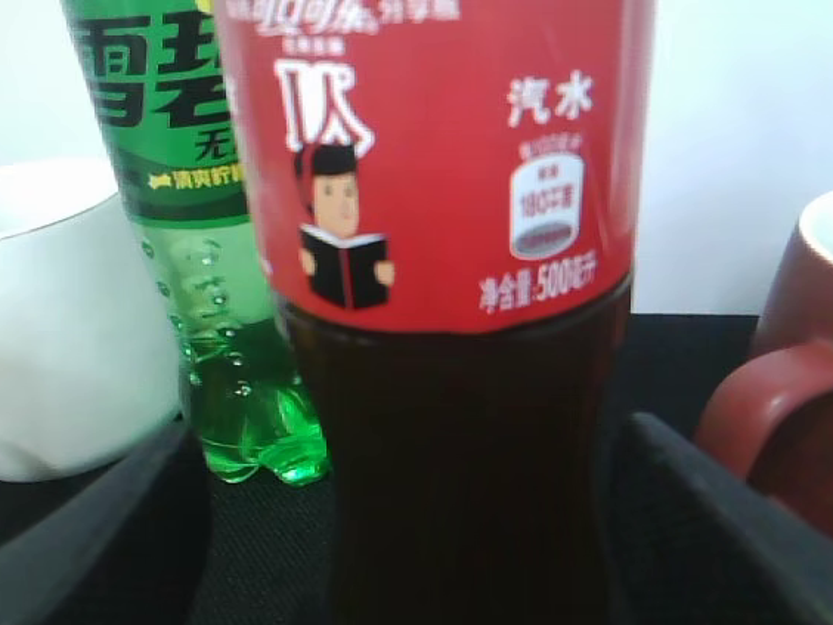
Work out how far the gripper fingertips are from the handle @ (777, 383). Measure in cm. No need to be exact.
9 cm.
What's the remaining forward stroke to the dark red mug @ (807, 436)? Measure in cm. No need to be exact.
4 cm.
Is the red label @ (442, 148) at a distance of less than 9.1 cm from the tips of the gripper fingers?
Yes.
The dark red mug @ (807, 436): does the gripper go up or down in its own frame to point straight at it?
Down.
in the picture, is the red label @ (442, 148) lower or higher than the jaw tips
Higher.
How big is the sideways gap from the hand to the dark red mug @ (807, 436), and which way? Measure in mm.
Right: 94 mm.
